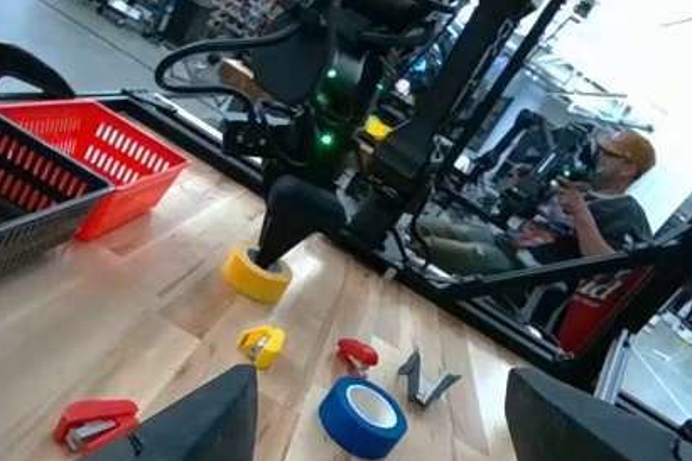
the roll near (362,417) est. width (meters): 0.059
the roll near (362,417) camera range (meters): 0.388
